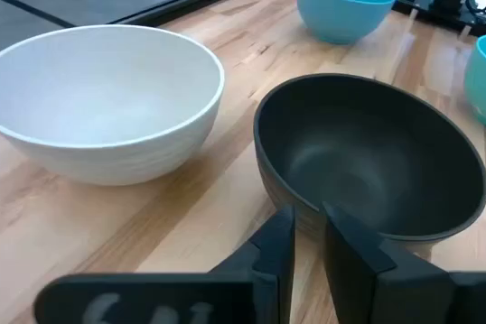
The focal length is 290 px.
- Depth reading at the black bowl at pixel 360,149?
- About 253 mm
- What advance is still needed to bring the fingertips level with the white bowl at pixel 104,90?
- About 162 mm
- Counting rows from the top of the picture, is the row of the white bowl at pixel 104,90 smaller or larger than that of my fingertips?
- Smaller
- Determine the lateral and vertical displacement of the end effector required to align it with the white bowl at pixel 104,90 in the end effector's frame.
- 162 mm to the left; 30 mm up
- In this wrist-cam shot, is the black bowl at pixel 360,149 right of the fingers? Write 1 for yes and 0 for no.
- 1
